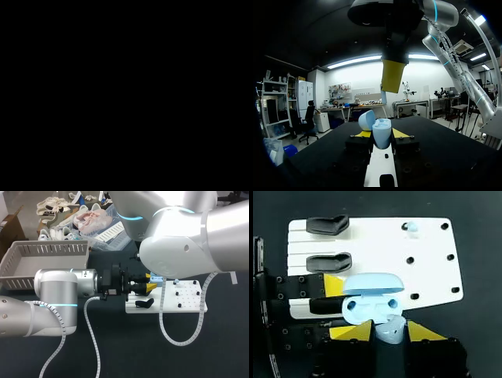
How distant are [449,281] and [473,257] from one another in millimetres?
84

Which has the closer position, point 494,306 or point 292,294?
point 292,294

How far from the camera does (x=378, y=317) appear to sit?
15.6cm

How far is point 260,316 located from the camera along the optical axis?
144mm

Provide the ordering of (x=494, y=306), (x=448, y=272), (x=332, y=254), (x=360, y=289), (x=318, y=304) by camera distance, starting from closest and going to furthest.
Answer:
(x=360, y=289)
(x=318, y=304)
(x=332, y=254)
(x=448, y=272)
(x=494, y=306)

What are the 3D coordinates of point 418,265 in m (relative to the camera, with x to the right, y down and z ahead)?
(0.070, -0.031, 0.324)

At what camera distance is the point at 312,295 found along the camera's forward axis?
152 mm

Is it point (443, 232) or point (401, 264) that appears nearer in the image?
point (401, 264)

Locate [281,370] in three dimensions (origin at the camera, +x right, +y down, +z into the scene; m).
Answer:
(-0.160, 0.151, 0.276)

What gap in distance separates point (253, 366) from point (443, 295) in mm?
361

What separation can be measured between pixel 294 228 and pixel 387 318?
9.07 inches

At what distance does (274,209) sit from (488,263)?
0.44 m

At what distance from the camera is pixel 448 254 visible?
0.34 metres

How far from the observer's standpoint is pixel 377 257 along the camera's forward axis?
0.31m

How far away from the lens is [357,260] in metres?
0.31

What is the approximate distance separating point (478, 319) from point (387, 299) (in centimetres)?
27.7

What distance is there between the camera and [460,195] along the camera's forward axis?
0.37 metres

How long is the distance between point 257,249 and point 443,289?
292 millimetres

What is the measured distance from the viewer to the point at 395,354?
31.3 cm

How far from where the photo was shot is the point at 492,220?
14.90 inches

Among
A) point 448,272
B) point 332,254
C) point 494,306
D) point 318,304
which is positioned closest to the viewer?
point 318,304

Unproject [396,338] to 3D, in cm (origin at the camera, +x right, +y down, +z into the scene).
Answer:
(1.1, 3.5, 12.0)

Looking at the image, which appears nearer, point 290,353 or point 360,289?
point 360,289
